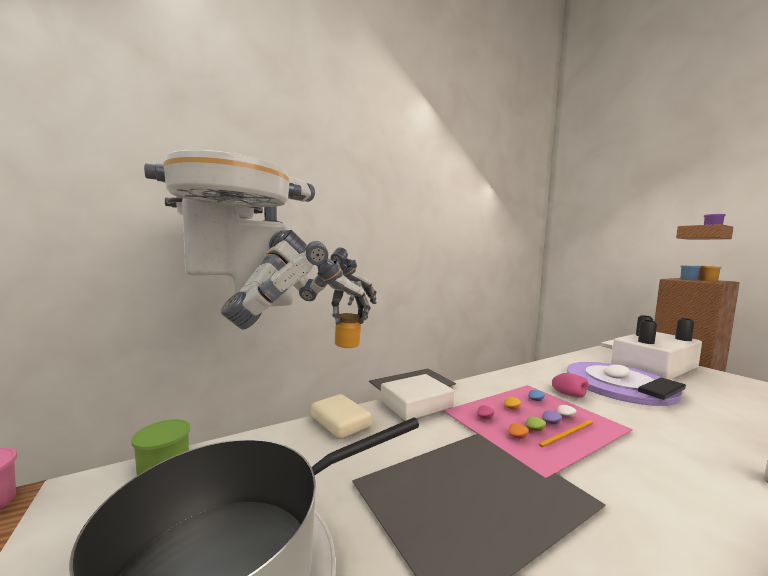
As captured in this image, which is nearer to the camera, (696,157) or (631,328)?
(696,157)

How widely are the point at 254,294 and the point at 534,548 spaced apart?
795 mm

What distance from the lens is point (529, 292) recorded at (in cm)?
305.3

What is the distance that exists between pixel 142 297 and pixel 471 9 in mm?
2854

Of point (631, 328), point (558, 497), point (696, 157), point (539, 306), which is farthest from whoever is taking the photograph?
point (539, 306)

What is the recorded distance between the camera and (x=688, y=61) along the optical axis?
2152 mm

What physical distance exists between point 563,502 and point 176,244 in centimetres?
180.0

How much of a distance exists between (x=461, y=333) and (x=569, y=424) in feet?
5.473

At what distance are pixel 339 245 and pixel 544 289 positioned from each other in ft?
7.047

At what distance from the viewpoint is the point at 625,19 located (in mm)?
2451

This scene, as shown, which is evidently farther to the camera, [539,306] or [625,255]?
[539,306]

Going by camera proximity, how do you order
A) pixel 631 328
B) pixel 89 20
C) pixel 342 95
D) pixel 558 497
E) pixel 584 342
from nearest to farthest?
1. pixel 558 497
2. pixel 89 20
3. pixel 342 95
4. pixel 631 328
5. pixel 584 342

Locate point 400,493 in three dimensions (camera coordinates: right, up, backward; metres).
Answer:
(0.036, -0.442, -0.688)

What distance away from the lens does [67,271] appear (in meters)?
1.391

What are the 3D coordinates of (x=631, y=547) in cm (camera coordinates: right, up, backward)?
(45.3, -47.5, -58.5)

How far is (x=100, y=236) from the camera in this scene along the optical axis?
1.433m

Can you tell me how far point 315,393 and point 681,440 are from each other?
173.5 centimetres

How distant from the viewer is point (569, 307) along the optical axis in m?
2.896

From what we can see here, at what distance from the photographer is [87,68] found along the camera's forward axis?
1.350 m

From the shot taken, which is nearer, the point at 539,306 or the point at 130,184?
the point at 130,184

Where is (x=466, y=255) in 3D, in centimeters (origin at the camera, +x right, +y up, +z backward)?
(66.6, 26.2, -258.1)

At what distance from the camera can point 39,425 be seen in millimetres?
1402

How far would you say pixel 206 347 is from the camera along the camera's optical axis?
66.96 inches
